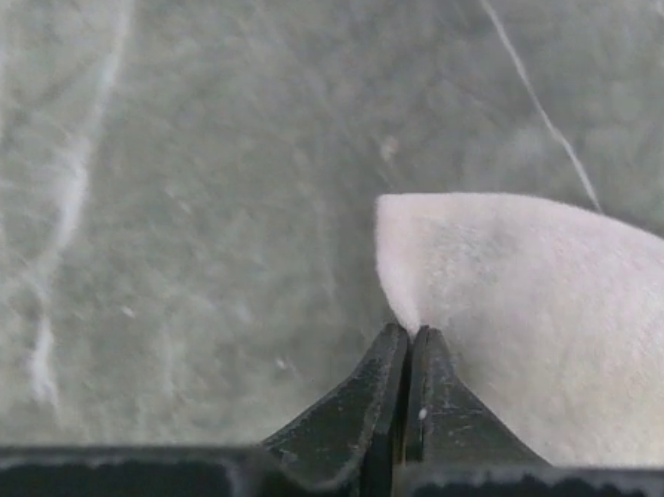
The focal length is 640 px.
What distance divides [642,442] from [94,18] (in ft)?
0.530

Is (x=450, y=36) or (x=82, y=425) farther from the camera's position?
(x=82, y=425)

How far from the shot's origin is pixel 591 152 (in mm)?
140

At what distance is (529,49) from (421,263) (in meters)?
0.054

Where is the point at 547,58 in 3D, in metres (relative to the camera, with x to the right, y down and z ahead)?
(0.048, -0.043, 0.139)

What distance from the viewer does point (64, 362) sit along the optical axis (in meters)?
0.166

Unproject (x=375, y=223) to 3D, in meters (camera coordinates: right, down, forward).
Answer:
(0.011, -0.006, 0.150)

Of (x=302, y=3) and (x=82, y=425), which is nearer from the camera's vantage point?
(x=302, y=3)

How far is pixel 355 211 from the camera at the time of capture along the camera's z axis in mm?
150

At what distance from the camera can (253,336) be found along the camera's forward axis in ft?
0.518

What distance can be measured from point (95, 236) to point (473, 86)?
0.308 feet

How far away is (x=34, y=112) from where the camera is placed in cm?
15.9

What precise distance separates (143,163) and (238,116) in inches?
0.97

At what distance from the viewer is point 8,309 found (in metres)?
0.166

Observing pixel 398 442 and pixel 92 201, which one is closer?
pixel 398 442

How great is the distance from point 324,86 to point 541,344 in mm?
78

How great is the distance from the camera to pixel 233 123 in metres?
0.152

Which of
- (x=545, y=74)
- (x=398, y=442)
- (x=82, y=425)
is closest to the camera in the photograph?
(x=398, y=442)

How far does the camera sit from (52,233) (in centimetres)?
16.2

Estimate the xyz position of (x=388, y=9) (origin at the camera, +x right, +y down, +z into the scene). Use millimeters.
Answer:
(13, -53, 143)

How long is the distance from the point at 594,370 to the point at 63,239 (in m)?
0.129

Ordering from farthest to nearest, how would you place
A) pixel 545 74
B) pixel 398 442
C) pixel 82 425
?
pixel 82 425, pixel 545 74, pixel 398 442

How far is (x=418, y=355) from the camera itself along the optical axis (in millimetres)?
123
